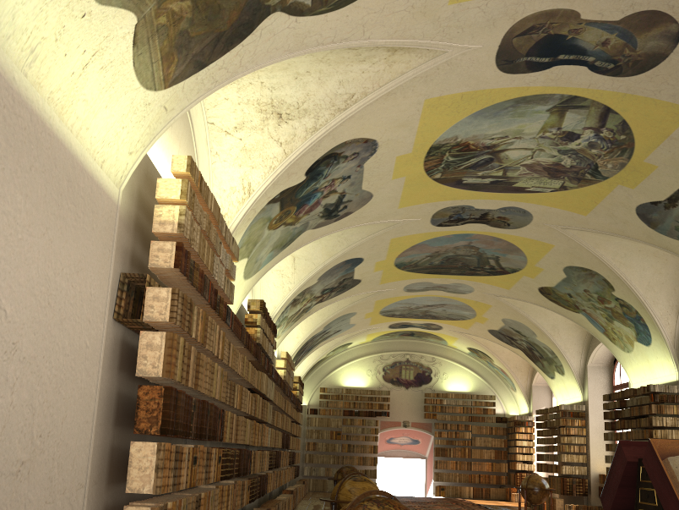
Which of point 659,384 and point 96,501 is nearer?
point 96,501

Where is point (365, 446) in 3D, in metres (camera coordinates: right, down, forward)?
(1.22, 9.02, 35.09)

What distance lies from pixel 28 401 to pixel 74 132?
2213 millimetres

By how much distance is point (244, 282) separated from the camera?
14631 mm

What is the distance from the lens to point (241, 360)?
41.6 feet

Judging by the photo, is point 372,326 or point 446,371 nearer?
point 372,326

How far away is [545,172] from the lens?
15.3 m

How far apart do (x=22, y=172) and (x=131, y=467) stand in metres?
3.33

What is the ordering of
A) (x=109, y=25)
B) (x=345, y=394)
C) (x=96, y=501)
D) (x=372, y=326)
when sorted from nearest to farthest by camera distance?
(x=109, y=25)
(x=96, y=501)
(x=372, y=326)
(x=345, y=394)

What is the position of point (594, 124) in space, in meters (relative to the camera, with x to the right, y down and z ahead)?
(4.39, -2.23, 13.02)

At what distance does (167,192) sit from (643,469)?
538 centimetres

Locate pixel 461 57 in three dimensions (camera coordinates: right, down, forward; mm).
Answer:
(1734, -2806, 10772)

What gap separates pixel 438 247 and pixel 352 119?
9.85m

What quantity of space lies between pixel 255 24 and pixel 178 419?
4.20 m

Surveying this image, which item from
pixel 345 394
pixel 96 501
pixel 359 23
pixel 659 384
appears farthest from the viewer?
pixel 345 394

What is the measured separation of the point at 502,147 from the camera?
14227 millimetres

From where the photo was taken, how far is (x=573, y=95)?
12167 mm

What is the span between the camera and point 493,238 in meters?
19.9

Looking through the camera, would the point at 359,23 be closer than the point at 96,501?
No

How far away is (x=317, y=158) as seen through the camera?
485 inches

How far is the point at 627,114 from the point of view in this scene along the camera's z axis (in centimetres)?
1248

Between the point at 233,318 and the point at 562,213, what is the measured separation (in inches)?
354

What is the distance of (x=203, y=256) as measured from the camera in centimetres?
897
